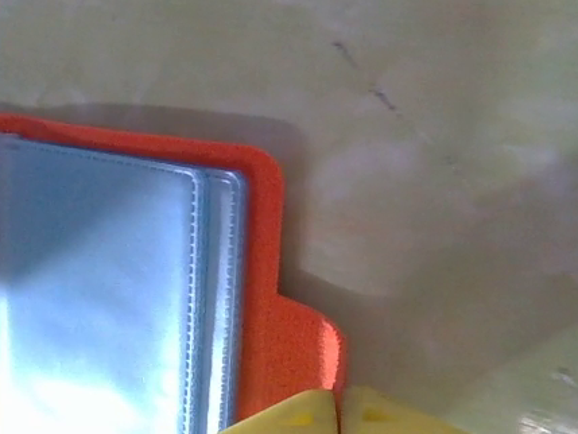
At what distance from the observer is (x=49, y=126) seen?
0.130 meters

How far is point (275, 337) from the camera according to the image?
11.5 centimetres

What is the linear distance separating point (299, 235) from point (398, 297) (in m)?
0.025

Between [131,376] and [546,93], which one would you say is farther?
[131,376]

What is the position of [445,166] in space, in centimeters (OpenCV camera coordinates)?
(3.0, -1.0, 10.0)

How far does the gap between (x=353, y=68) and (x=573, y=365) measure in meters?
0.072

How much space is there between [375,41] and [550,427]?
0.084 metres

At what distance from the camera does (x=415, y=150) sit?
10.2 centimetres

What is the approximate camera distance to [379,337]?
0.111 m

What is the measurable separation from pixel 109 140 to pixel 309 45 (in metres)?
0.052

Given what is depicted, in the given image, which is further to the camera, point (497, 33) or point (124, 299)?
point (124, 299)

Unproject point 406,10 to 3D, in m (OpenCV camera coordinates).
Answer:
(0.022, -0.040, 0.098)

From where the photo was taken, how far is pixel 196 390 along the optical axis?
4.58 inches

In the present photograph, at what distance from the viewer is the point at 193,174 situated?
0.109 meters

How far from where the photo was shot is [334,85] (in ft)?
0.346

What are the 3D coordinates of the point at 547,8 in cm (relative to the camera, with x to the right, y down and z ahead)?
(4.6, -3.7, 9.0)

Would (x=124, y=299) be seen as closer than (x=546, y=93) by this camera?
No

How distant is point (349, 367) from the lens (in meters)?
0.114

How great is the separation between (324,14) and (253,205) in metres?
0.042

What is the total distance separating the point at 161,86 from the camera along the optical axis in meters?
0.119

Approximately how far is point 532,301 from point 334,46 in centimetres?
6.3
